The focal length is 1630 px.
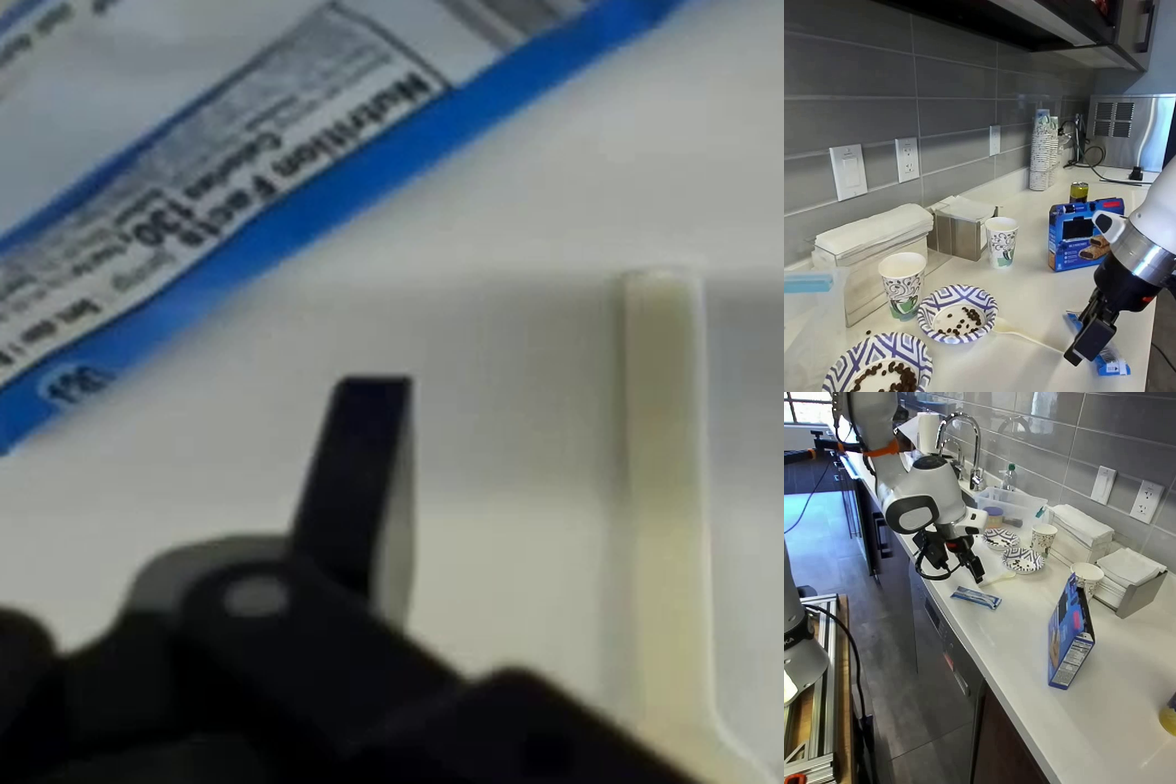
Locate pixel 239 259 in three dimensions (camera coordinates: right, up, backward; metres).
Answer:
(-0.017, 0.015, -0.184)

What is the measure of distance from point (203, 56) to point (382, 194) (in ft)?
0.10

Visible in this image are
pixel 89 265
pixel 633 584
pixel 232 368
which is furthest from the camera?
pixel 633 584

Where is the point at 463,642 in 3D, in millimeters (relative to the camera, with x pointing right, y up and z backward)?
(12, -39, -260)

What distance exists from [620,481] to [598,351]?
0.090 feet

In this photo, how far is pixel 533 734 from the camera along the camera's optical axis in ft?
0.31

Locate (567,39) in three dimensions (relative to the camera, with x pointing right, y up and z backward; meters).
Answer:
(0.018, 0.036, -0.161)

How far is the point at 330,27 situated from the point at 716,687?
0.500 ft

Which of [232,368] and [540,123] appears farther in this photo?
[232,368]

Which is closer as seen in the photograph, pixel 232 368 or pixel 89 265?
pixel 89 265

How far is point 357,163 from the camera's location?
174 millimetres

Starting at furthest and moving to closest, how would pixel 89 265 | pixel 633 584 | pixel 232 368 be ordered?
1. pixel 633 584
2. pixel 232 368
3. pixel 89 265

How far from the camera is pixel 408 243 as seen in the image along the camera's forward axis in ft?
0.65

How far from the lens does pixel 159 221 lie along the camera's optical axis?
0.18 m

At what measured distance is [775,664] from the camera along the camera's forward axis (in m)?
0.27

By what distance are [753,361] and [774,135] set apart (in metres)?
0.04

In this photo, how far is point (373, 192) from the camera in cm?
17.8

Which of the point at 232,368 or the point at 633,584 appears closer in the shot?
the point at 232,368

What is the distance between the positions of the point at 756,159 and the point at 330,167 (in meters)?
0.05

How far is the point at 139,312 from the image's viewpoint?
0.19 m

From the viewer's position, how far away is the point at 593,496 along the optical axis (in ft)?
0.77

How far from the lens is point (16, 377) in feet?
0.65
